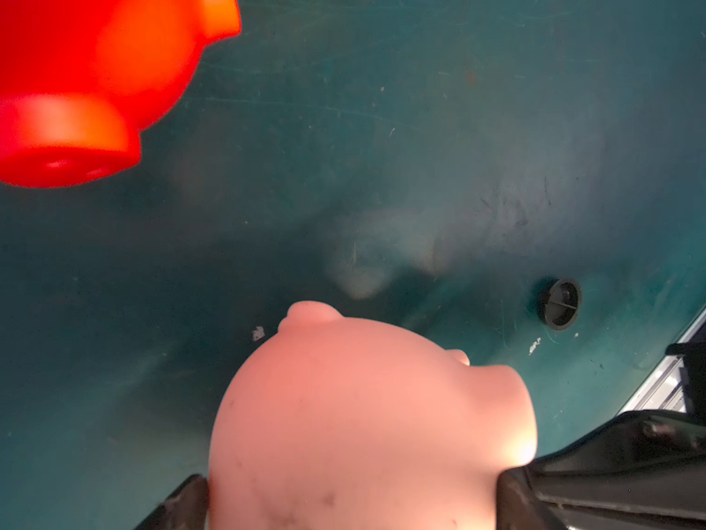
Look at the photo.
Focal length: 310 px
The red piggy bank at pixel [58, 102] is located 106 mm from the end effector's fingertips.
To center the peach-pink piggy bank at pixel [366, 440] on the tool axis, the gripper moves 5 mm to the right and 18 mm up.
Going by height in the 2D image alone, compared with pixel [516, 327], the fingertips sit lower.
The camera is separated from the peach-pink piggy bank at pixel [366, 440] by 81 mm.
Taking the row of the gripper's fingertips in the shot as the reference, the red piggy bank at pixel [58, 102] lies above it.
